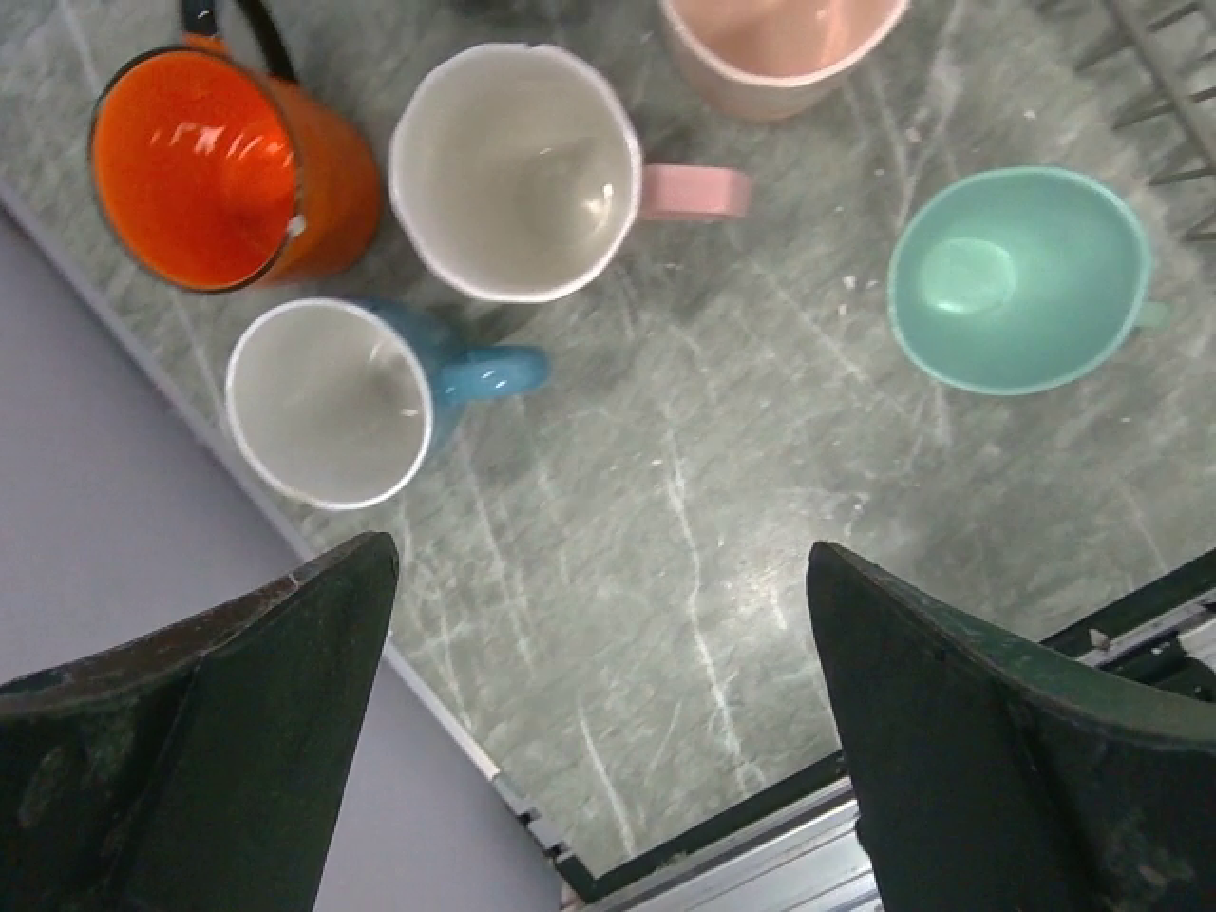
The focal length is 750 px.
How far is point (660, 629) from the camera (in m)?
0.404
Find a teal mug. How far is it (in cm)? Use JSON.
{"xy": [1023, 265], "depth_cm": 32.8}
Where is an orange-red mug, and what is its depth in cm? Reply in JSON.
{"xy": [234, 185], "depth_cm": 33.7}
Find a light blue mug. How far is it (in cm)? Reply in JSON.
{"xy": [348, 390], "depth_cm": 37.1}
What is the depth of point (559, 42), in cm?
33.4
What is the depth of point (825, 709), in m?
0.406
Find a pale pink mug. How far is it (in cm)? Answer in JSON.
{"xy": [521, 185], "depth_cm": 35.2}
